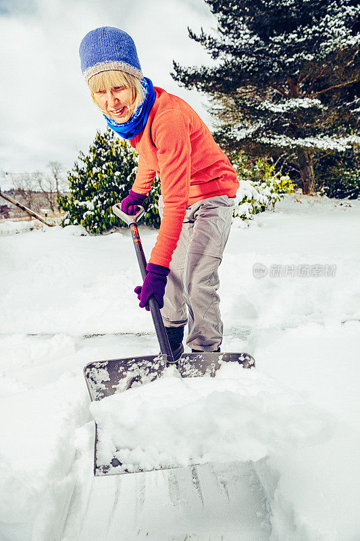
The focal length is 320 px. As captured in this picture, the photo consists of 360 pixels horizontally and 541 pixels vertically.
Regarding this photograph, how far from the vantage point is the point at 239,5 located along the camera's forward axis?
354 inches

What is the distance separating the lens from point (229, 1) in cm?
896

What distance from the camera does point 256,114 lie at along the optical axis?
9.22m

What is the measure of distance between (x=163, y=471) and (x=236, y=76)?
33.9 ft

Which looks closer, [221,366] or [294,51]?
[221,366]

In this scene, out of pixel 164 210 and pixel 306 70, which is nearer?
pixel 164 210

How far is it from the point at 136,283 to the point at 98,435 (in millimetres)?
2009

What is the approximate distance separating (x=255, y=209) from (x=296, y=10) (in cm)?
645

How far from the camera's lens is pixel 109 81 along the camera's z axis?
51.3 inches

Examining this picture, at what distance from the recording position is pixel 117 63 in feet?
4.23

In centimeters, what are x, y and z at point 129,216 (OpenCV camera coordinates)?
(-31, -33, 196)

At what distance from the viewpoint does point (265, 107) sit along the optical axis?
29.2 feet

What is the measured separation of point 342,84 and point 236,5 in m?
3.79

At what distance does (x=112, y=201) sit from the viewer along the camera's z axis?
551cm

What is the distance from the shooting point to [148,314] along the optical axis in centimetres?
244

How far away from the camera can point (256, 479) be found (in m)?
1.06

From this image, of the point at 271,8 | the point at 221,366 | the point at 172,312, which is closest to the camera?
the point at 221,366

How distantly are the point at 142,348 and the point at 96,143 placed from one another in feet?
15.9

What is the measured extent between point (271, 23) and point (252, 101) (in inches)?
77.8

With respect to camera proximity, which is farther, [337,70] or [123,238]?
[337,70]

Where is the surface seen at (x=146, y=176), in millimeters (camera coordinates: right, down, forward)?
(-211, -601, 2033)

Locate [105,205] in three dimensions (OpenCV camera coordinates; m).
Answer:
(-1.29, -1.12, 5.55)

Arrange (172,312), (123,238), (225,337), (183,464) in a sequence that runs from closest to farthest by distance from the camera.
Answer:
1. (183,464)
2. (172,312)
3. (225,337)
4. (123,238)
